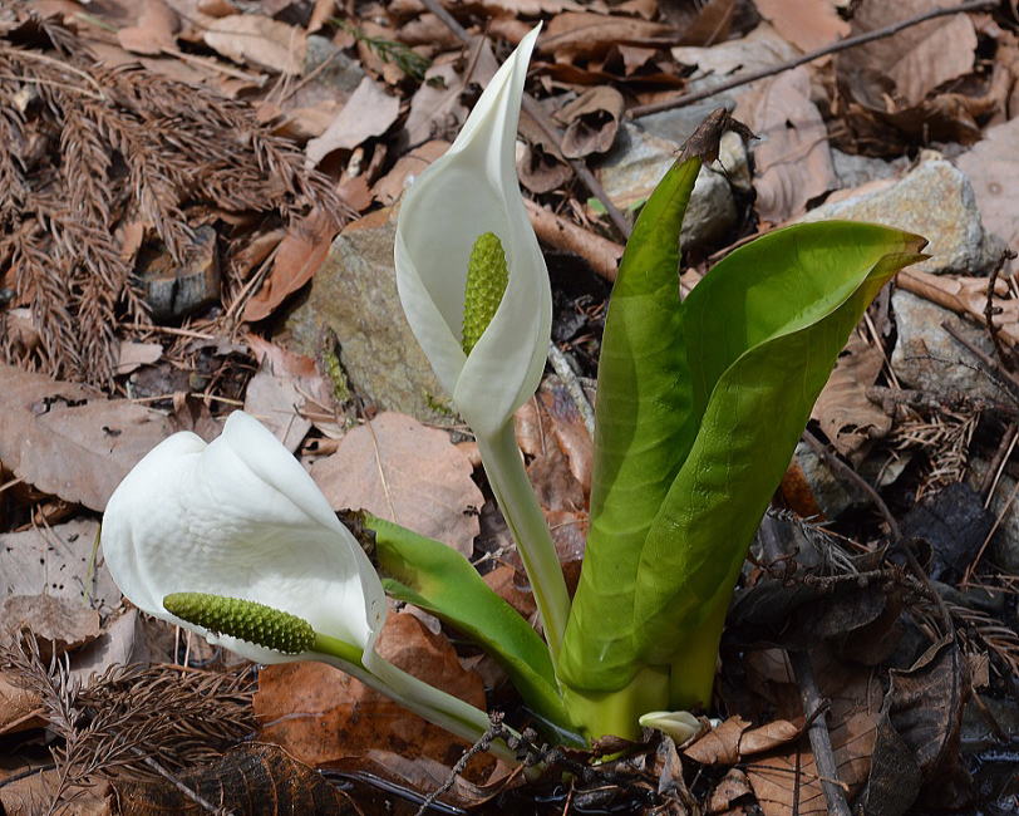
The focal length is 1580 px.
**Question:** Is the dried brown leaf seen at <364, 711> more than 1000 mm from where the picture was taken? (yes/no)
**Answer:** no

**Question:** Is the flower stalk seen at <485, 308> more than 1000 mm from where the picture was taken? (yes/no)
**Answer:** no

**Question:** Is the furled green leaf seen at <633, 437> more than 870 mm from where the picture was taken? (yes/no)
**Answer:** no

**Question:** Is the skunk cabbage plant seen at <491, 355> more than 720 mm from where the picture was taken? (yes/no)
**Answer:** no

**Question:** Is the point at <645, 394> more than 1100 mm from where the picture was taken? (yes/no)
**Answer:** no

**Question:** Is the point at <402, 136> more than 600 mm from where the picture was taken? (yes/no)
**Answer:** yes

